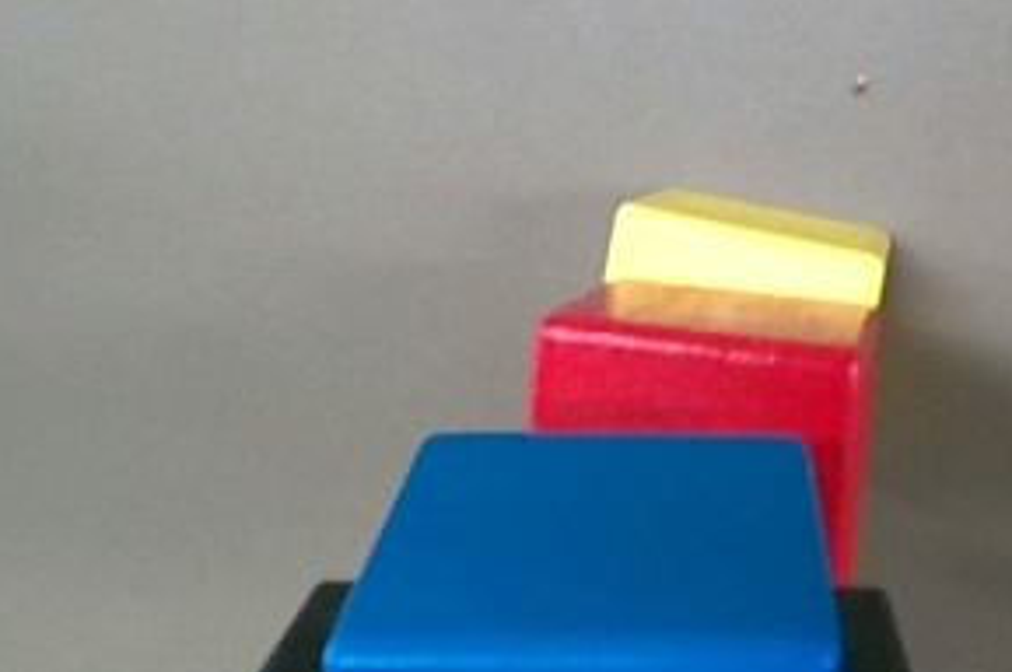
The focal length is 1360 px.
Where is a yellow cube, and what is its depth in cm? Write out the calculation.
Position in the image: (677, 236)
Edge pixels: (614, 232), (883, 258)
Span in the image = sqrt((883 - 614)**2 + (258 - 232)**2) = 270 px
Physical span ~ 4.9 cm
Depth = focal length * physical span / span in the image = 1360 * 4.9 / 270 = 24.7 cm
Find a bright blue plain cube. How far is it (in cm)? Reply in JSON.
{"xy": [586, 638], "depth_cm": 12.5}
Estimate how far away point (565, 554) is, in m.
0.141
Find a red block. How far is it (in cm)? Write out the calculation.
Position in the image: (632, 358)
Edge pixels: (531, 409), (862, 445)
Span in the image = sqrt((862 - 531)**2 + (445 - 409)**2) = 333 px
Physical span ~ 4.7 cm
Depth = focal length * physical span / span in the image = 1360 * 4.7 / 333 = 19.2 cm
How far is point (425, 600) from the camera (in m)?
0.132
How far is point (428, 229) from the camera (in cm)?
29.9
